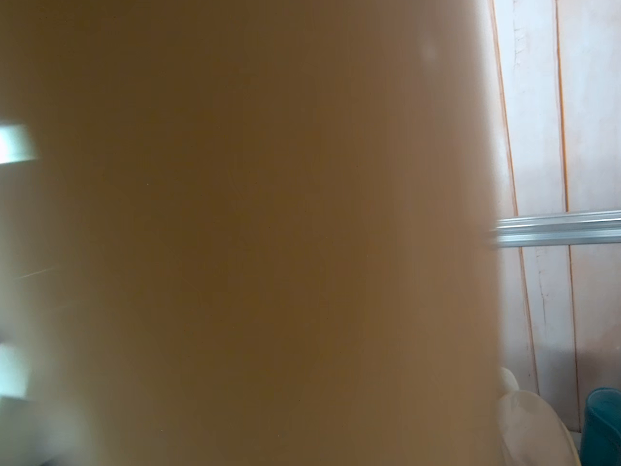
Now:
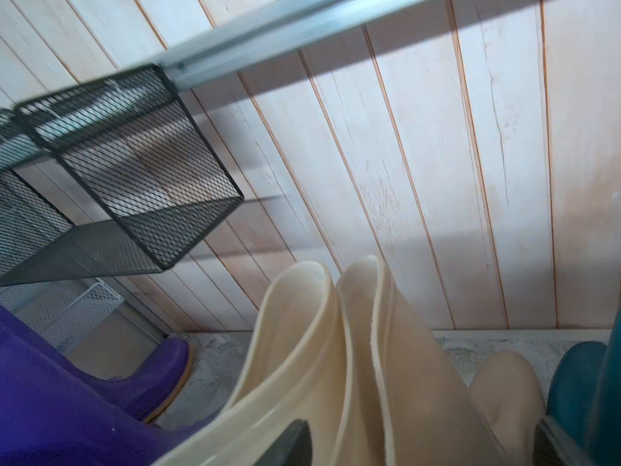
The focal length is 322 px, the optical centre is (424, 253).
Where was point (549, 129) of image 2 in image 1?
[574, 302]
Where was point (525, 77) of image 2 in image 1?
[560, 274]
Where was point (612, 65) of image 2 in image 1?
[611, 279]
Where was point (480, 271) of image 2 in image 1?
[524, 378]
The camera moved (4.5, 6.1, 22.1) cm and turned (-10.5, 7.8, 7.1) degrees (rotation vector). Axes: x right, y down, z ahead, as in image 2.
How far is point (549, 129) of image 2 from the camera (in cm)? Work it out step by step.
In image 1: (574, 302)
Lens distortion: small, but non-square pixels can throw off triangulation
Depth by eye ≈ 30.1 cm
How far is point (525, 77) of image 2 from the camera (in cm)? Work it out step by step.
In image 1: (560, 274)
Lens distortion: small, but non-square pixels can throw off triangulation
Depth by eye ≈ 28.1 cm
